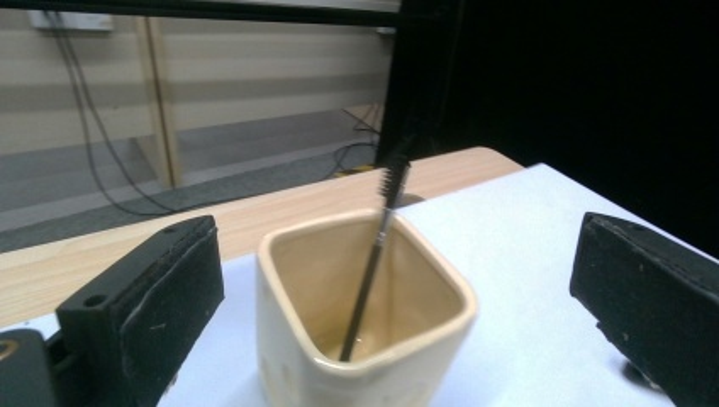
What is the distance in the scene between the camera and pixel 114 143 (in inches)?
51.77

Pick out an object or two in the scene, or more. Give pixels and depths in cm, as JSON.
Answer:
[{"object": "thin wand", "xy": [370, 262], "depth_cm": 19.5}]

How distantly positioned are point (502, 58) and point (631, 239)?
1283 mm

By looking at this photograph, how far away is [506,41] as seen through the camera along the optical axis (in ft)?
3.842

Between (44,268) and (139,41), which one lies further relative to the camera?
(139,41)

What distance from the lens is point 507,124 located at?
1237 mm

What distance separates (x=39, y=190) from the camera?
4.230ft

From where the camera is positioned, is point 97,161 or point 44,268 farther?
point 97,161

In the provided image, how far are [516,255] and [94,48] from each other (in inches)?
48.55

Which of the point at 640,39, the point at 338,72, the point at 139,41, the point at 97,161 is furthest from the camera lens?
the point at 338,72

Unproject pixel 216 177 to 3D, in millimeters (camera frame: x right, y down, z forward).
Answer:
(-610, -112, 1555)

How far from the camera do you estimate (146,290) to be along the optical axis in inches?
2.49

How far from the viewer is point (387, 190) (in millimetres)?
195

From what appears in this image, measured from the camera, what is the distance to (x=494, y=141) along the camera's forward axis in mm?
1293

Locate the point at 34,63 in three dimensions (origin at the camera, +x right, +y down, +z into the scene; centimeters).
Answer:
(-86.8, -37.4, 97.4)

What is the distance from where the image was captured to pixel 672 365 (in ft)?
0.218

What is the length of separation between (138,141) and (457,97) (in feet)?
3.971

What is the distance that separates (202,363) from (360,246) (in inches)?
4.92
